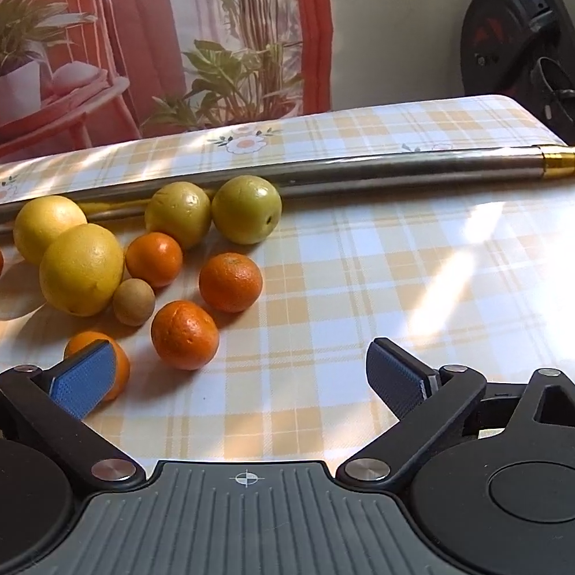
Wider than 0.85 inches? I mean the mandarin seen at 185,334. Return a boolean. true
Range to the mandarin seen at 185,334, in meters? approximately 0.213 meters
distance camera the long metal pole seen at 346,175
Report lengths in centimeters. approximately 31.0 centimeters
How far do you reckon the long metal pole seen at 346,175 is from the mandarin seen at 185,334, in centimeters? approximately 17.1 centimeters
